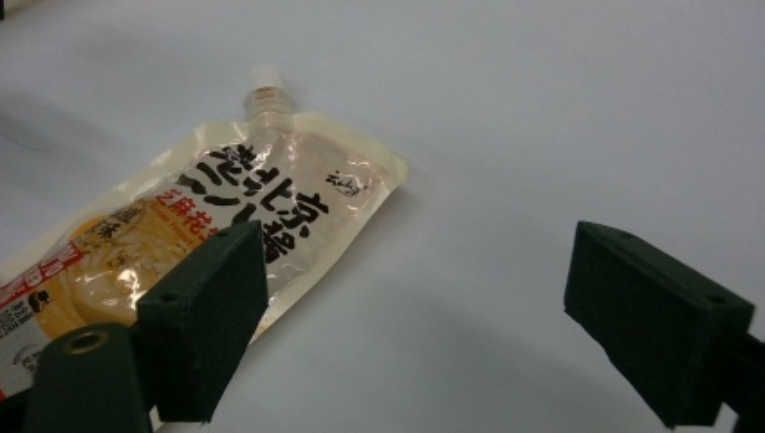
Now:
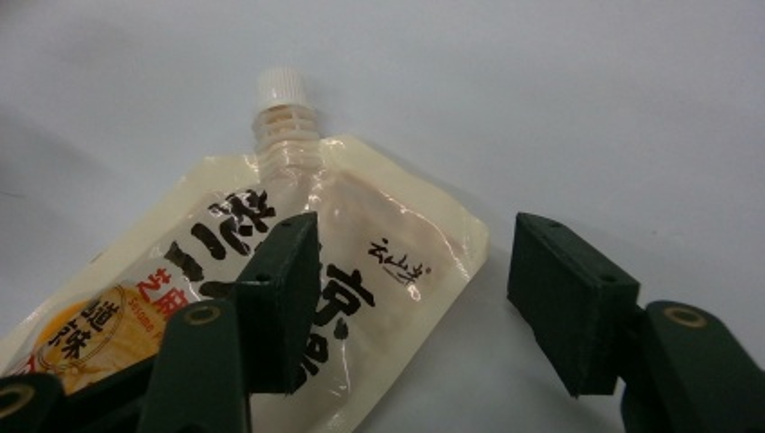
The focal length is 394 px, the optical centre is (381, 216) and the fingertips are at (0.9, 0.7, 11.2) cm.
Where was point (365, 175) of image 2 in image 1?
[325, 135]
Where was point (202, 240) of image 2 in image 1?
[205, 172]
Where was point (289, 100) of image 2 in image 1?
[273, 84]
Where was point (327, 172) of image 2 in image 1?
[298, 134]
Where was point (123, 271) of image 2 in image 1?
[142, 192]
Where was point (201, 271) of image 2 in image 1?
[204, 189]
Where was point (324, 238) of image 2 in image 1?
[294, 176]
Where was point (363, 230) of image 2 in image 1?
[322, 167]
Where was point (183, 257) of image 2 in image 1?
[191, 181]
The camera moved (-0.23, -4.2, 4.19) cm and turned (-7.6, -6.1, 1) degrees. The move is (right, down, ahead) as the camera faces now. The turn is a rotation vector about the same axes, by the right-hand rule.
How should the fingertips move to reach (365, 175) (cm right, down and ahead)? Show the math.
Same point in image 1: (325, 135)
Lens distortion: small
With the camera's turn undone = (325, 135) rotated by (7.6, 6.1, -1) degrees = (364, 80)
Shift in y = 80 − 175 = -95 px
Pixels from centre = 80 − 216 = -136 px
Depth = (focal length × move down − pixels from centre × move ahead) / shift = (394 × (-4.2) − (-136) × 4.19) / (-95) = (-1654.8 − (-569.84)) / (-95) = -1084.96 / (-95) = 11.4 cm
Right of the camera = (x − centre x) × depth / focal length = (365 − 381) × 11.4 / 394 = -0.5 cm
Down from the camera = (y − centre y) × depth / focal length = (175 − 216) × 11.4 / 394 = -1.2 cm
From the fingertips = (right, down, depth) − fingertips = (-0.5, -1.2, 11.4) − (0.9, 0.7, 11.2) = (-1.4, -1.9, 0.2) cm
Is that point where the fingertips would close? maybe
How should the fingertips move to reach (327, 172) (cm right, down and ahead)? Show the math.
Same point in image 1: (298, 134)
Lens distortion: small
With the camera's turn undone = (298, 134) rotated by (7.6, 6.1, -1) degrees = (337, 81)
Shift in y = 81 − 172 = -91 px
Pixels from centre = 81 − 216 = -135 px
Depth = (focal length × move down − pixels from centre × move ahead) / shift = (394 × (-4.2) − (-135) × 4.19) / (-91) = (-1654.8 − (-565.65)) / (-91) = -1089.15 / (-91) = 12.0 cm
Right of the camera = (x − centre x) × depth / focal length = (327 − 381) × 12.0 / 394 = -1.6 cm
Down from the camera = (y − centre y) × depth / focal length = (172 − 216) × 12.0 / 394 = -1.3 cm
From the fingertips = (right, down, depth) − fingertips = (-1.6, -1.3, 12.0) − (0.9, 0.7, 11.2) = (-2.5, -2.0, 0.8) cm
Is that point where the fingertips would close? maybe
